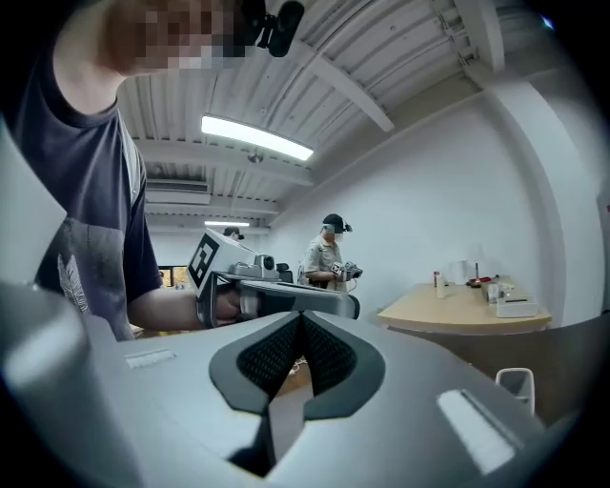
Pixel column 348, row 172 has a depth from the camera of 221 cm.
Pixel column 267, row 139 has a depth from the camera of 125 cm.
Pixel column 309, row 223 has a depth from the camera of 314 cm.
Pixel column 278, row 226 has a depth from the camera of 440 cm.
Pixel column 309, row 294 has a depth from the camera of 11 cm.
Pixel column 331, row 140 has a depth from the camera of 202 cm.
